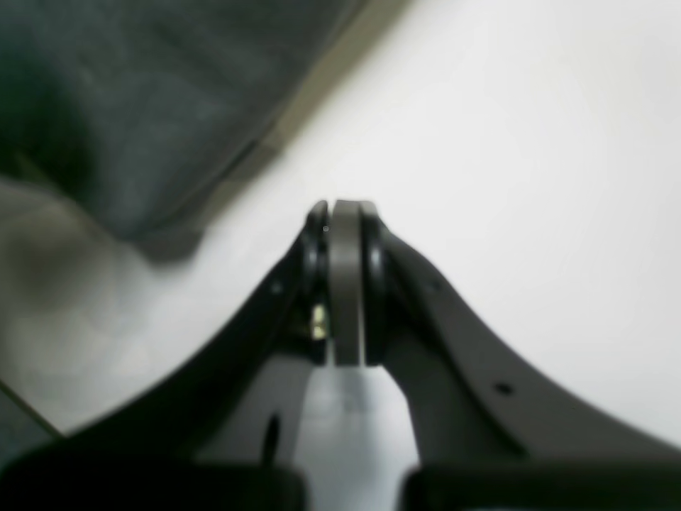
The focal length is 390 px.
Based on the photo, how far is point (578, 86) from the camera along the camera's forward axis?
122 mm

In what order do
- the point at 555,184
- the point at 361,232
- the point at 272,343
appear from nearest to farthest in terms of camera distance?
the point at 272,343 < the point at 361,232 < the point at 555,184

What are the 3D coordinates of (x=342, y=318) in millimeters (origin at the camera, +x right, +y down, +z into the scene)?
(1, 15, 92)

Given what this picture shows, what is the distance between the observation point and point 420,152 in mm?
132

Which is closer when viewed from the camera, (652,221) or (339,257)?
(339,257)

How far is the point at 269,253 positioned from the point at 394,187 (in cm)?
5.3

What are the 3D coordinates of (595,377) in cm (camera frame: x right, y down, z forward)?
(11.0, 5.3, 16.5)

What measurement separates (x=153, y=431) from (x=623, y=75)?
15.6cm

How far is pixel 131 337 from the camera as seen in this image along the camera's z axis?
16.5 centimetres

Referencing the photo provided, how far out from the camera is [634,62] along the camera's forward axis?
4.67 inches

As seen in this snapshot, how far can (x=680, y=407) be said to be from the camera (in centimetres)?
16.9

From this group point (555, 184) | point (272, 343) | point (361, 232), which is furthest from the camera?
point (555, 184)

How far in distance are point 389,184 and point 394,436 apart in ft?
0.38

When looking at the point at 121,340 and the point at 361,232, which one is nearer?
the point at 361,232

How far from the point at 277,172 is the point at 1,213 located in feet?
0.35

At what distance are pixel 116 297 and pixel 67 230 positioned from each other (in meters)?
0.03

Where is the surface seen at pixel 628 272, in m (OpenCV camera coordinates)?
(0.110, 0.007, 0.145)

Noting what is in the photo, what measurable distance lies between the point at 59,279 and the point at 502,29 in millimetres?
184

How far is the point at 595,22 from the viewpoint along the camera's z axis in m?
0.12

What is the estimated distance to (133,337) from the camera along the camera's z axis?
0.16 meters

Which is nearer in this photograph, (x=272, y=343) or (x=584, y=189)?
(x=272, y=343)

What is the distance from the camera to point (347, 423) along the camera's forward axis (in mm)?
179

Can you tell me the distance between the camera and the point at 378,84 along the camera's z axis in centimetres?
12.5
